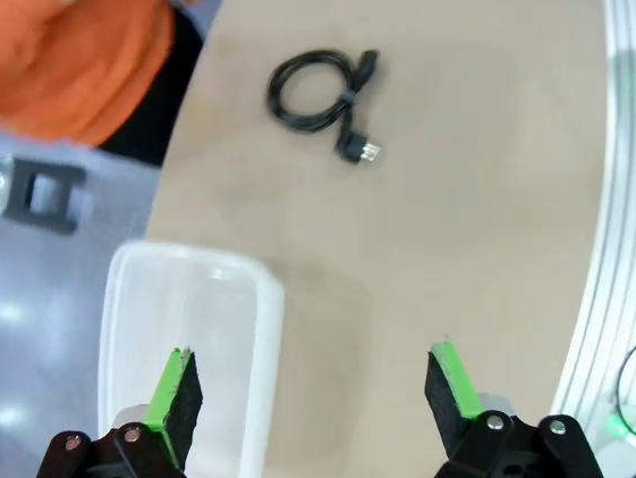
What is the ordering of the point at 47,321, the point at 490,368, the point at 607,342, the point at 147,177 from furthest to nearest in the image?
the point at 47,321, the point at 147,177, the point at 607,342, the point at 490,368

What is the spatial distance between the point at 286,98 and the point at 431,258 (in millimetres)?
288

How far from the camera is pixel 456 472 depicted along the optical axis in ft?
0.243

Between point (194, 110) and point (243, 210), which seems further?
point (194, 110)

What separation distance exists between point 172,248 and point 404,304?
0.899ft

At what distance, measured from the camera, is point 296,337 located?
50.6cm

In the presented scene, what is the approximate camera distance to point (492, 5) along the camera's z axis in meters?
0.480

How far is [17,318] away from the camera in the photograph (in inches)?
72.32

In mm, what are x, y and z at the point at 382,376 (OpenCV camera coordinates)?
(78, 165, 473)

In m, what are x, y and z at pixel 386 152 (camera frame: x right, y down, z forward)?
(0.085, -0.107, 0.500)

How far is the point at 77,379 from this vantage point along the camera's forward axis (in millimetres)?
1683

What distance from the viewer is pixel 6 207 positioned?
52.94 inches

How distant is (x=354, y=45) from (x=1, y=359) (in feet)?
8.328

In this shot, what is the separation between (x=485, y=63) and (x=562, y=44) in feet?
0.406

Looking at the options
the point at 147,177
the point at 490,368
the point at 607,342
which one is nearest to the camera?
the point at 490,368

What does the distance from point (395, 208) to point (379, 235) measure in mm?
38

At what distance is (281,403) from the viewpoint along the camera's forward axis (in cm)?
50.3

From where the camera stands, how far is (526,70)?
461 millimetres

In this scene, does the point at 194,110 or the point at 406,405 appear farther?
the point at 194,110

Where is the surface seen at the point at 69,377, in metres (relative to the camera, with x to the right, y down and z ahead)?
(-1.233, 0.680, 1.699)

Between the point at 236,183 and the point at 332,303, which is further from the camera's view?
the point at 236,183

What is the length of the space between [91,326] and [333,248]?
5.374 ft

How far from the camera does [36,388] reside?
1.753m
